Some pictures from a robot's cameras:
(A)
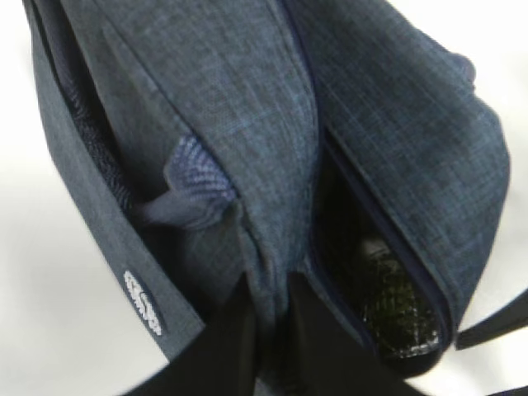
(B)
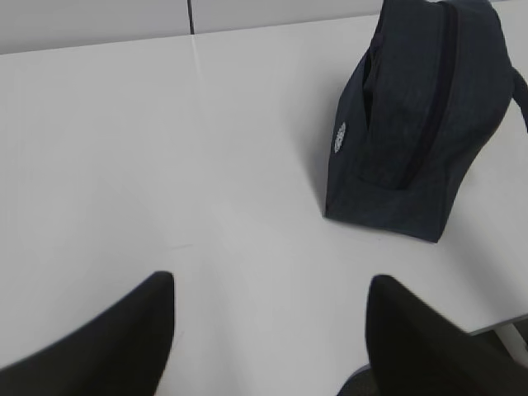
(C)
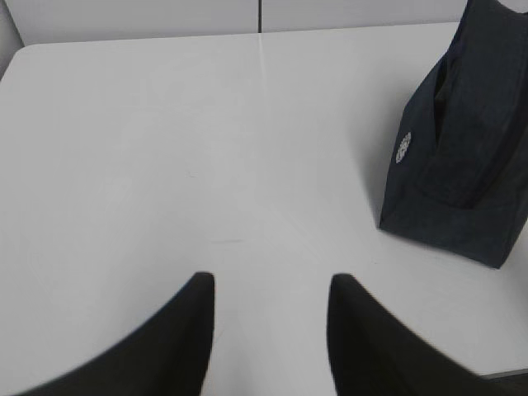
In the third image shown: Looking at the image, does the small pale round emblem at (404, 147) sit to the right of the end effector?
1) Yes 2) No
1)
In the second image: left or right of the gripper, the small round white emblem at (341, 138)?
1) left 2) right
2)
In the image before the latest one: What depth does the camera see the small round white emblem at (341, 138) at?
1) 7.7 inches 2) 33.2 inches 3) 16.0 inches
3)
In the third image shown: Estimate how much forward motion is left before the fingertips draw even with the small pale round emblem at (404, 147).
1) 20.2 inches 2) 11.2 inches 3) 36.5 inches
2)
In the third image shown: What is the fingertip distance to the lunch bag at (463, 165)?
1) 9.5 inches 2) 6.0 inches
1)
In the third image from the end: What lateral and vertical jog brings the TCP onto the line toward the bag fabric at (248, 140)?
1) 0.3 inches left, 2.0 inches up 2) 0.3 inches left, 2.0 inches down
1)
